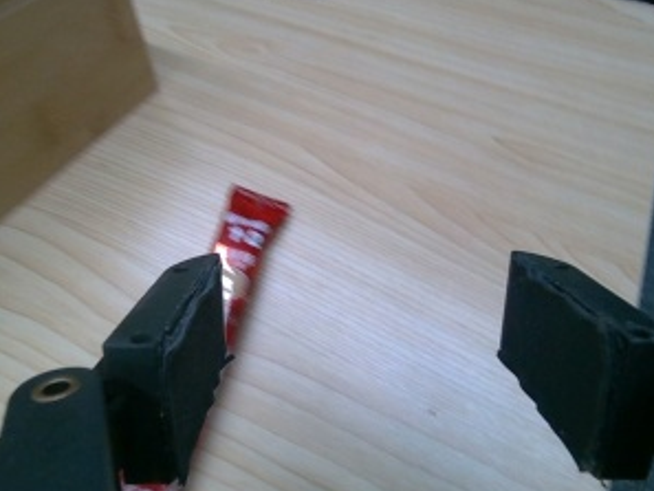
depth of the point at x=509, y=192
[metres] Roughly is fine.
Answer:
0.23 metres
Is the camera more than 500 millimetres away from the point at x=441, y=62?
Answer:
No
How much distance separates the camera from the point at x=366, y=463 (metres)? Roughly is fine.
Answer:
0.16 metres
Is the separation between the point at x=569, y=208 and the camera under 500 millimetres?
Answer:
Yes
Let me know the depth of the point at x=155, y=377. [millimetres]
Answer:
66 millimetres
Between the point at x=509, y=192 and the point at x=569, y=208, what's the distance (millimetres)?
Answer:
28 millimetres
